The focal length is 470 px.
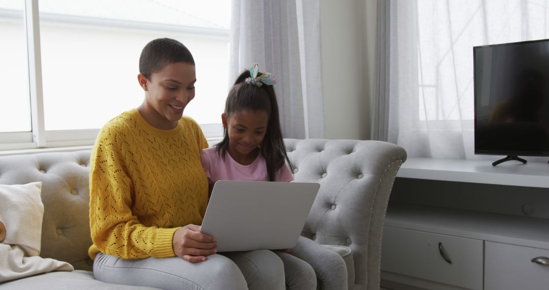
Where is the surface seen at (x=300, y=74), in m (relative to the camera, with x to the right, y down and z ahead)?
(0.14, -0.37, 2.50)

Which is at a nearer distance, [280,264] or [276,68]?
[280,264]

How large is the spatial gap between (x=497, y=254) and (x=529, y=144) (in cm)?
58

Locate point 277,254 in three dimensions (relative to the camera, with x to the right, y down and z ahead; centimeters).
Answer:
(1, 31, 134)

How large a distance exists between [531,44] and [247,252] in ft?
5.60

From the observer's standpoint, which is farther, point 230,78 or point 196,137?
point 230,78

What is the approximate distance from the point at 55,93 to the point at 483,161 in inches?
84.4

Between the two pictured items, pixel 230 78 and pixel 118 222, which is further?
pixel 230 78

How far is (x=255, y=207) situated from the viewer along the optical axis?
1.15 metres

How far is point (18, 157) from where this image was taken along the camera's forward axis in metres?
1.52

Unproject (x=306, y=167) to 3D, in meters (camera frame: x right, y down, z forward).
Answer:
(0.13, 0.09, 1.91)

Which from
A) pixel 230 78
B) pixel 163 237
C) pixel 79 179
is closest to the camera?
pixel 163 237

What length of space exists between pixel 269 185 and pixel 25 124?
121 centimetres

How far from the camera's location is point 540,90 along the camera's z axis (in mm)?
2146

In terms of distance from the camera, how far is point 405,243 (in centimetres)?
221

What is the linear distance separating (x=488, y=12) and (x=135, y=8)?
1858 millimetres

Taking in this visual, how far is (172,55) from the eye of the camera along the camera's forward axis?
130 centimetres

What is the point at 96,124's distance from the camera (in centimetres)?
218

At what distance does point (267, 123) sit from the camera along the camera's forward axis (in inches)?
59.1

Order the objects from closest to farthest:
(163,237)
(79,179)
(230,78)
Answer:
(163,237) → (79,179) → (230,78)

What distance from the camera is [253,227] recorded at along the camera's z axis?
47.1 inches

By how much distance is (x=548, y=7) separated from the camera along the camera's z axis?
7.83 feet

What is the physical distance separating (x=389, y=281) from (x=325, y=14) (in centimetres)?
162
